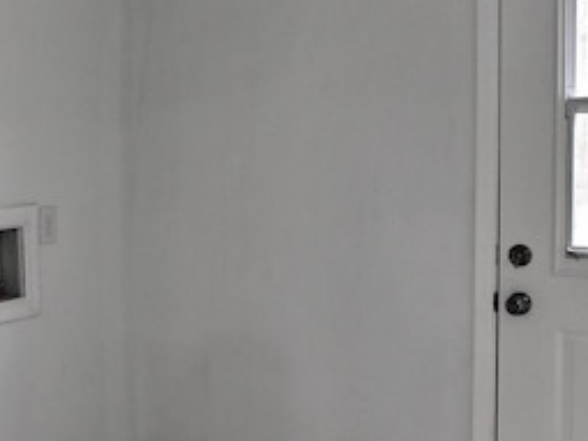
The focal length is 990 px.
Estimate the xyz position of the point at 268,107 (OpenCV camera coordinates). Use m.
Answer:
(-0.09, -0.38, 3.36)

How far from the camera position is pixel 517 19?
294 centimetres

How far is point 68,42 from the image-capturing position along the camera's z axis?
3381 millimetres

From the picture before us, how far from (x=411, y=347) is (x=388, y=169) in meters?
0.57

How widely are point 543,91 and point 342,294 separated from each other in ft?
2.97

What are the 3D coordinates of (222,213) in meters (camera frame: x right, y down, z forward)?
(-0.25, -0.02, 3.47)

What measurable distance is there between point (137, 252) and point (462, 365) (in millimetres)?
1281

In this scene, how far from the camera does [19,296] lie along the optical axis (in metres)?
3.24

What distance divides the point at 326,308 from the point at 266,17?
1.00m

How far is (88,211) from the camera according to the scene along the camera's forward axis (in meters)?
3.52

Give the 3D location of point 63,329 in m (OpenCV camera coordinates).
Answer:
(-0.81, 0.38, 3.41)

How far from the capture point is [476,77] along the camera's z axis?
300 centimetres

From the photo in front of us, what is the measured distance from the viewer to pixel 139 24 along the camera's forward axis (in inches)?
141

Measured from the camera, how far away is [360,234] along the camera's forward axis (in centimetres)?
322

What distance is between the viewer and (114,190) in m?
3.63

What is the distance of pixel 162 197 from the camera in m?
3.58

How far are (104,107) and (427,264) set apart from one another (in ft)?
4.30

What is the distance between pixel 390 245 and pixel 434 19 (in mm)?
715
